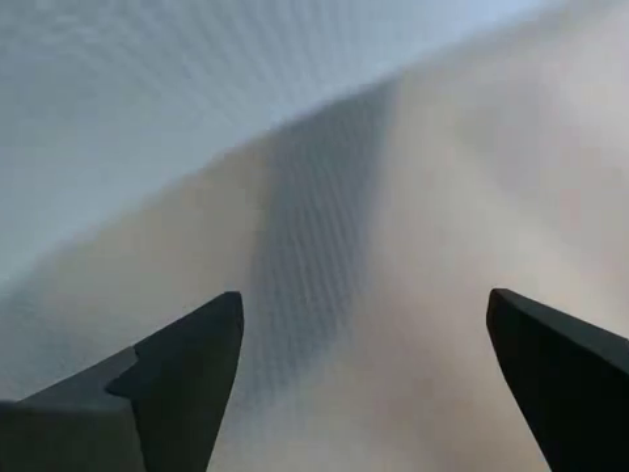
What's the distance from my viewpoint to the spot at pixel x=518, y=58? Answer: 17.9cm
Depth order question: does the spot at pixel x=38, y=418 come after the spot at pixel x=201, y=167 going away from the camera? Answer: No
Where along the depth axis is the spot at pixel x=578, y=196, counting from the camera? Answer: 15.7cm
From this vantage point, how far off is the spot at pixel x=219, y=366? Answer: 8.9cm
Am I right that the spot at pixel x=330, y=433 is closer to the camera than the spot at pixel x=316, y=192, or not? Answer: Yes
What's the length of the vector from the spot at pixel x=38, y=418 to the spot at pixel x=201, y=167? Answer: 16.6cm
